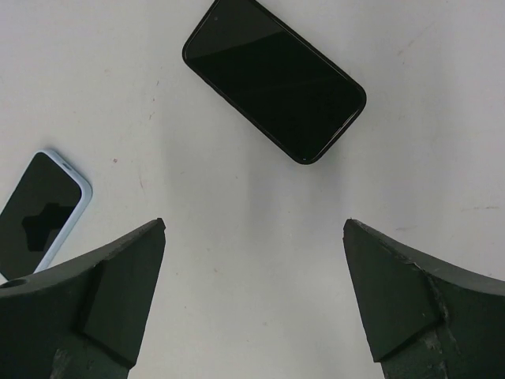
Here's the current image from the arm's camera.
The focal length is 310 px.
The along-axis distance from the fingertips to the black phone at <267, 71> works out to 0.158 metres.
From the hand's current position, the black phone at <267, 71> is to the right.
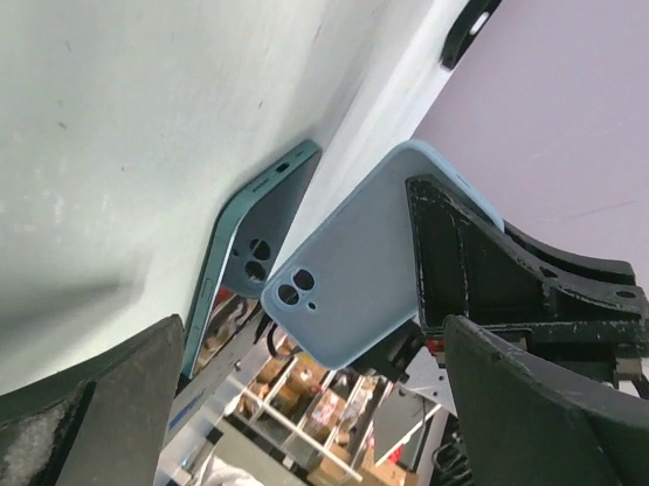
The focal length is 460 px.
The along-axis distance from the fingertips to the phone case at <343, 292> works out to 0.087 metres.
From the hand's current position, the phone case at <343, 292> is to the right.
